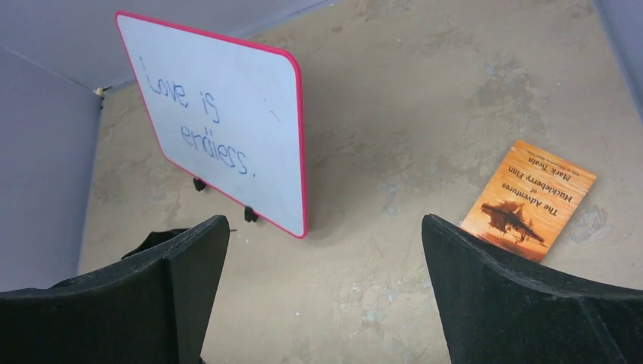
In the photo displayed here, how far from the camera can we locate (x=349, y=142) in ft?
1.92

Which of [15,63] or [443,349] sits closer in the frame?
[443,349]

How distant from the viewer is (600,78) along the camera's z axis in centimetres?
46.2

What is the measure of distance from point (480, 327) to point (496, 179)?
0.42 meters

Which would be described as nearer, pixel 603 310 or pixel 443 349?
pixel 603 310

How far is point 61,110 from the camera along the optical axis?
0.86 m

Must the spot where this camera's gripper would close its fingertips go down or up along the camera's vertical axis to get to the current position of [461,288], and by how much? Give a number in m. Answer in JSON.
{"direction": "down", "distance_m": 0.018}

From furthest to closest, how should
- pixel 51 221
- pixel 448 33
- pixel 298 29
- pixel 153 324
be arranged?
pixel 51 221 > pixel 298 29 > pixel 448 33 > pixel 153 324

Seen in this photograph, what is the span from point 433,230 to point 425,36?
1.788 feet

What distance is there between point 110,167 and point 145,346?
2.973 feet

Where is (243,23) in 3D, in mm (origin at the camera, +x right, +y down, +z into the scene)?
(-194, -379, 757)

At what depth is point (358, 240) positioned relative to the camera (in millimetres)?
538

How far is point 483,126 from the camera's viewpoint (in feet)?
1.66

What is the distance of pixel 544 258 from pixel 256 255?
45.2 cm

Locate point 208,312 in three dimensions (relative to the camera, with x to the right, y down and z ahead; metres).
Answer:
(-0.045, 0.047, 0.122)

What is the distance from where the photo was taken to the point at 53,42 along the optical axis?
2.575 feet

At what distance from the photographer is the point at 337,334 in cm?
51.6

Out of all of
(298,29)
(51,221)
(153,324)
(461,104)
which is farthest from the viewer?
(51,221)

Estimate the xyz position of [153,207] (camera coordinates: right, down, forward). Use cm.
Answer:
(-39.0, 4.4, 73.3)

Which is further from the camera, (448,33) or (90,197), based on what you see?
(90,197)

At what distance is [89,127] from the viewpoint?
917 mm

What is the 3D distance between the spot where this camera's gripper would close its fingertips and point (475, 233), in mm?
373

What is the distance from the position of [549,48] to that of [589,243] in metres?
0.30

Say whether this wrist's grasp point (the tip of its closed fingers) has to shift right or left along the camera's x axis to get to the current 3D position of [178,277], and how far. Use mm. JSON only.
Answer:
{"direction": "left", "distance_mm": 44}

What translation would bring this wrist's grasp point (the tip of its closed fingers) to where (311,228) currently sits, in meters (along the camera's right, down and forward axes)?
(-0.027, 0.056, 0.425)

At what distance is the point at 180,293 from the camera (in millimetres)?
101

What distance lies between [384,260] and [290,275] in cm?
16.5
